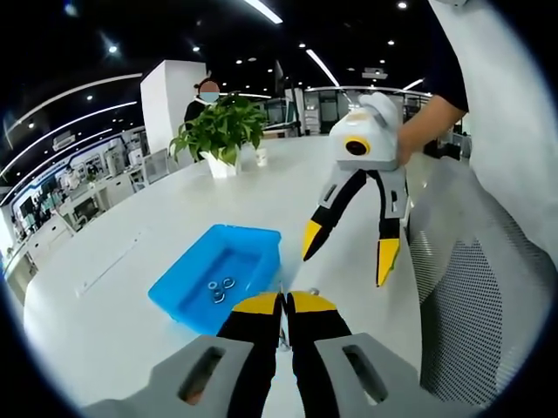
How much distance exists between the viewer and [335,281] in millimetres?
227

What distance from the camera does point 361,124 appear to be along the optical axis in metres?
0.154

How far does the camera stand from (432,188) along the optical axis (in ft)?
0.846

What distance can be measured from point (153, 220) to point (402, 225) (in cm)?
63.9

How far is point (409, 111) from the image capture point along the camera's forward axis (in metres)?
4.093

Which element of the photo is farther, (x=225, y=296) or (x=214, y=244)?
(x=214, y=244)

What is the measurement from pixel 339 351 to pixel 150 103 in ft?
12.981

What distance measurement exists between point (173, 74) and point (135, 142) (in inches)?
134.07

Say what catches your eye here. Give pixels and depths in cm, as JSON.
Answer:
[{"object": "potted plant", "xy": [219, 131], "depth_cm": 58.1}]

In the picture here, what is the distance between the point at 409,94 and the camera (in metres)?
3.856

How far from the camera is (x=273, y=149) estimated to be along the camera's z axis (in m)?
1.208

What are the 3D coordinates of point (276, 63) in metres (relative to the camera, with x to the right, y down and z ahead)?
(-0.057, -1.452, 1.393)

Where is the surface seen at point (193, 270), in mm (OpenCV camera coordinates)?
(-131, 89, 239)

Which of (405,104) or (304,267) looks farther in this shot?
(405,104)

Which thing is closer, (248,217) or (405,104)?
(248,217)

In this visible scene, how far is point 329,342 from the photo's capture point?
5.3cm

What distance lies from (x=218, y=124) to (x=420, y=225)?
64.1 centimetres

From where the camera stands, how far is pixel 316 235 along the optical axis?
0.214 meters
